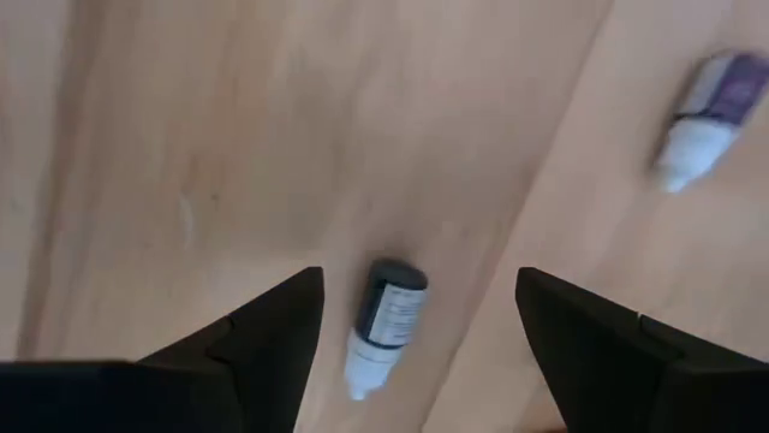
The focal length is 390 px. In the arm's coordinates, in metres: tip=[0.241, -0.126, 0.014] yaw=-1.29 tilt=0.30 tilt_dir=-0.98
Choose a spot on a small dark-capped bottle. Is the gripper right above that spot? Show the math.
Small dark-capped bottle: at (387, 325)
Where the gripper would land: (403, 265)
Error right in the picture ≈ -0.007 m
Error up in the picture ≈ -0.018 m
Picture right, in the arm's axes = (cos(yaw), sin(yaw)) = (cos(-1.29), sin(-1.29)) = (0.277, -0.961)
Picture up, in the arm's axes = (-sin(yaw), cos(yaw)) = (0.961, 0.277)
Move = error right × picture right + error up × picture up = -0.007 × (0.277, -0.961) + (-0.018) × (0.961, 0.277) = (-0.019, 0.002) m
New position = tip + move = (0.241, -0.126) + (-0.019, 0.002) = (0.222, -0.124) m
Length of the move = √((-0.019)² + 0.002²) = 0.019 m
Lined up (within 0.02 m)? 0.019 < 0.02, so yes
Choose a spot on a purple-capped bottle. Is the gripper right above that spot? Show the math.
Purple-capped bottle: at (699, 120)
Where the gripper would land: (403, 265)
Error right in the picture ≈ 0.105 m
Error up in the picture ≈ 0.046 m
Picture right, in the arm's axes = (cos(yaw), sin(yaw)) = (cos(-1.29), sin(-1.29)) = (0.277, -0.961)
Picture up, in the arm's axes = (-sin(yaw), cos(yaw)) = (0.961, 0.277)
Move = error right × picture right + error up × picture up = 0.105 × (0.277, -0.961) + 0.046 × (0.961, 0.277) = (0.073, -0.088) m
New position = tip + move = (0.241, -0.126) + (0.073, -0.088) = (0.314, -0.214) m
Length of the move = √(0.073² + (-0.088)²) = 0.114 m
Lined up (within 0.02 m)? 0.114 ≥ 0.02, so no
